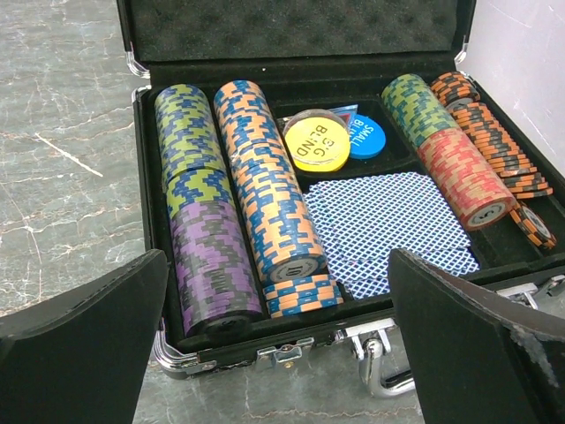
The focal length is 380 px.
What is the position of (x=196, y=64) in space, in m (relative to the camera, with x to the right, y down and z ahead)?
(-0.066, -0.113, 0.293)

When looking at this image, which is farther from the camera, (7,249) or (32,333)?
(7,249)

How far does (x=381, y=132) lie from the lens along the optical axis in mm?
306

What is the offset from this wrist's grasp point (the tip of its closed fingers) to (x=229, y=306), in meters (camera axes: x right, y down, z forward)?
(-0.023, 0.027, 0.031)

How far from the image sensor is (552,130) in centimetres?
33.3

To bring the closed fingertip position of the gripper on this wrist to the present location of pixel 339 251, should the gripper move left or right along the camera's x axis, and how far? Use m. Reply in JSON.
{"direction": "right", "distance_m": 0.036}

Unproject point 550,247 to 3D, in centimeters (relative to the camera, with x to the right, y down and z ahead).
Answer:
(17.9, 2.4, 25.3)

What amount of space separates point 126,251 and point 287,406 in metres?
0.13

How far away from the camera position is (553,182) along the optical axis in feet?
0.90

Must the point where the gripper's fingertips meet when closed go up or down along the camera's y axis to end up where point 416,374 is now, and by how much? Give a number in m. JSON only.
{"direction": "down", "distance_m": 0.035}

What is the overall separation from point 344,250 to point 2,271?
202 mm

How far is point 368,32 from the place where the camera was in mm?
303

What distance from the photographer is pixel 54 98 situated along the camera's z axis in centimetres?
31.6

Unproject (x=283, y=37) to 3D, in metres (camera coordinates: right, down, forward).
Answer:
(0.001, -0.135, 0.295)

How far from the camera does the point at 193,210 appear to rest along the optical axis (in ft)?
0.69

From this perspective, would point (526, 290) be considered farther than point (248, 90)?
No

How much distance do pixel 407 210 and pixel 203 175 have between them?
0.438ft

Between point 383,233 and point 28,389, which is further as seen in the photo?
point 383,233

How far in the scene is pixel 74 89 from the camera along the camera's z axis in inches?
12.84

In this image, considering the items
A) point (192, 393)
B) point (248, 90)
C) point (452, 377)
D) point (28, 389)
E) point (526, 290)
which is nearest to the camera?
point (28, 389)

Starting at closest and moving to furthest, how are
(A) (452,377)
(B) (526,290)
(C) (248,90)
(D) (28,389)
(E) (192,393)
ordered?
(D) (28,389) < (A) (452,377) < (E) (192,393) < (B) (526,290) < (C) (248,90)

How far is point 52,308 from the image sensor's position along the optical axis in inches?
3.45

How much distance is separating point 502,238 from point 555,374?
0.22 m

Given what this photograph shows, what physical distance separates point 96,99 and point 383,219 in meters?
0.26

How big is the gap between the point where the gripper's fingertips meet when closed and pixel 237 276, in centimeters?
5.0

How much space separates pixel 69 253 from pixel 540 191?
1.047 feet

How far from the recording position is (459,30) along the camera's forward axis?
31.7cm
